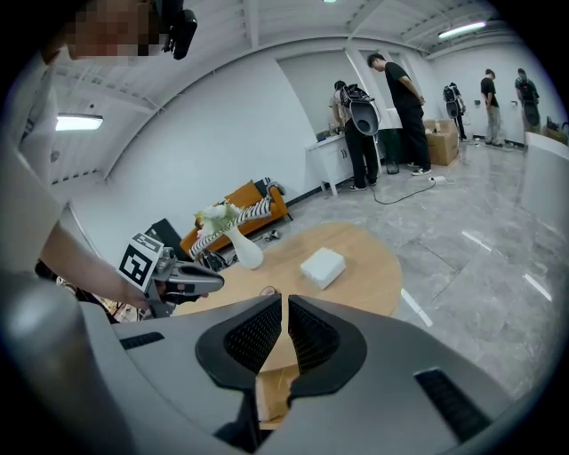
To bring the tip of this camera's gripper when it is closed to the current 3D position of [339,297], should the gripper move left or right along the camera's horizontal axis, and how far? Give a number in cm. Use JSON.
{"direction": "right", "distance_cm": 14.1}

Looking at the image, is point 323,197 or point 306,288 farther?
point 323,197

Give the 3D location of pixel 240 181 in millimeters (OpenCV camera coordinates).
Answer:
(-756, -780, 2087)

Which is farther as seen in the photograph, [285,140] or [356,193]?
[285,140]

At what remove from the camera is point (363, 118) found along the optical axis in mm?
1175

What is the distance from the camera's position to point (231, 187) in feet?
6.873

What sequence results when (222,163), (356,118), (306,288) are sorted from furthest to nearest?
(222,163) → (356,118) → (306,288)

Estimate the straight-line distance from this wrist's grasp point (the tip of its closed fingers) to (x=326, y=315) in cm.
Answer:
4.7

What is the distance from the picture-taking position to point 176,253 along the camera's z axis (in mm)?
2069

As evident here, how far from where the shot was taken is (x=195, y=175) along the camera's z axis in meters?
1.901

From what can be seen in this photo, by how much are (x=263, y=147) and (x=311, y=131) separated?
83.4 centimetres

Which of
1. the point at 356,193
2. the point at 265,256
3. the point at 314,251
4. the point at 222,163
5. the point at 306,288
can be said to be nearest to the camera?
the point at 306,288

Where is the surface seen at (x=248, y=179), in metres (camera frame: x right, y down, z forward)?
(-0.623, -0.808, 2.098)

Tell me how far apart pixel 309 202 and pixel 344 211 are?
0.767 metres

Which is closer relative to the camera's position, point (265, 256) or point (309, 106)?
point (265, 256)

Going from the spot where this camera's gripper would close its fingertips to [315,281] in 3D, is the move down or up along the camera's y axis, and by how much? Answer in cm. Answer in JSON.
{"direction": "down", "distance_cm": 9.2}

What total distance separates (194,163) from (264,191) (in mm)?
1278

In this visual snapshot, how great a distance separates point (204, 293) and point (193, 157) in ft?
7.998

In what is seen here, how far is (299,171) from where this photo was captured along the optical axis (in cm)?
216.4

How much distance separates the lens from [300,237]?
24.12 inches

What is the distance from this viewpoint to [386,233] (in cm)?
93.7

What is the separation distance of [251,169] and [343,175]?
1441 millimetres

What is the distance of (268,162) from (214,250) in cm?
159.8

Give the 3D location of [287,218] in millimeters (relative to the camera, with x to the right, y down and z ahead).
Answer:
(18, -164, 2027)

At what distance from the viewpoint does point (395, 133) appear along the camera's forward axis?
1.506 meters

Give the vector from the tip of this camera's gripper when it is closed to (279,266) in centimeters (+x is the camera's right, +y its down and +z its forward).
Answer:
(-2.0, 9.2, 40.8)

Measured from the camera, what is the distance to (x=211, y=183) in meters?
2.009
